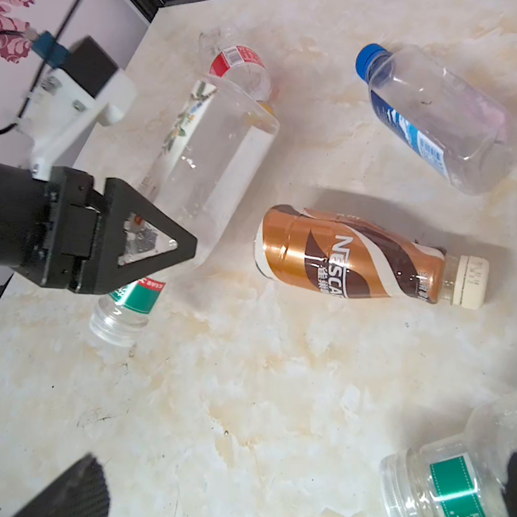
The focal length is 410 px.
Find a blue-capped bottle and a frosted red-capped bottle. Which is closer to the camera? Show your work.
Blue-capped bottle: pixel (450, 122), depth ≈ 28.6 cm
Frosted red-capped bottle: pixel (229, 58), depth ≈ 42.6 cm
Comparison: 28.6 < 42.6
Answer: blue-capped bottle
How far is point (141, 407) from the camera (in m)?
0.387
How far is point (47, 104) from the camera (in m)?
0.264
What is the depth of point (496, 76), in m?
0.348
